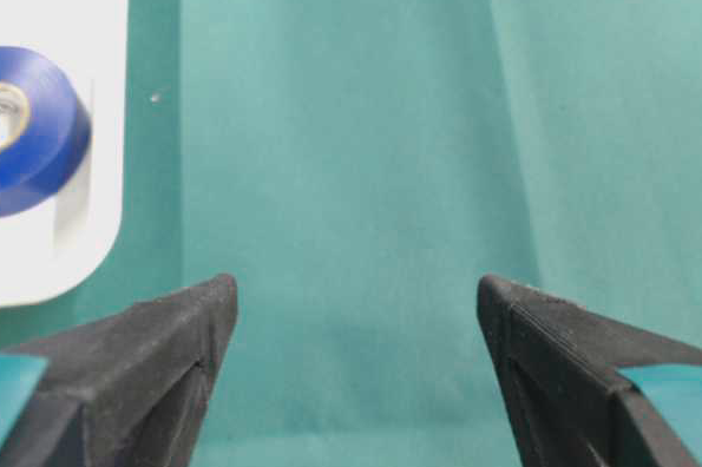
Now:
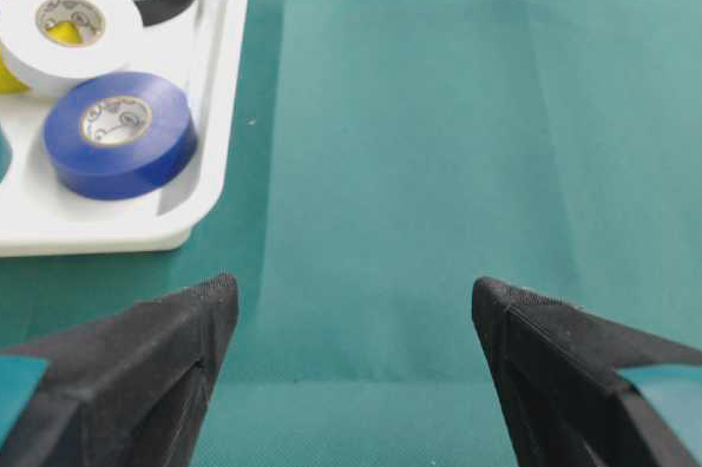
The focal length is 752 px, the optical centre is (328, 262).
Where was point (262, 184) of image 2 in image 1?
[173, 182]
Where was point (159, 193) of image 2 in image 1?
[53, 207]
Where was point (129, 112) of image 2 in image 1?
[3, 99]
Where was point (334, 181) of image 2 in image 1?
[257, 172]
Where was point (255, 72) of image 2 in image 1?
[152, 26]
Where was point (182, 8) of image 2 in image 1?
out of view
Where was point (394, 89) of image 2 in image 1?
[320, 40]
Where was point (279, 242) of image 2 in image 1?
[198, 259]
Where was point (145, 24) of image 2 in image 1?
out of view
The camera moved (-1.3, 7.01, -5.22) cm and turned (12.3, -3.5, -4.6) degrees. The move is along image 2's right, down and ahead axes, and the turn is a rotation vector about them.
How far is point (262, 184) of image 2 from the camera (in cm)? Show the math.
Match in image 1: (173, 182)
Lens distortion: small
With the camera's turn undone = (173, 182) rotated by (-12.3, 3.5, 4.6) degrees = (221, 334)
Shift in y = 334 - 184 = 150 px
Pixels from centre = 334 - 262 = 72 px
Depth = (focal length * move down - pixels from centre * move ahead) / shift = (752 * 7.01 - 72 * (-5.22)) / 150 = (5271.52 - (-375.84)) / 150 = 5647.36 / 150 = 37.6 cm
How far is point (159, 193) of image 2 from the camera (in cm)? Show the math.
Match in image 1: (53, 207)
Lens distortion: small
With the camera's turn undone = (53, 207) rotated by (-12.3, 3.5, 4.6) degrees = (102, 349)
Shift in y = 349 - 193 = 156 px
Pixels from centre = 349 - 262 = 87 px
Depth = (focal length * move down - pixels from centre * move ahead) / shift = (752 * 7.01 - 87 * (-5.22)) / 156 = (5271.52 - (-454.14)) / 156 = 5725.66 / 156 = 36.7 cm
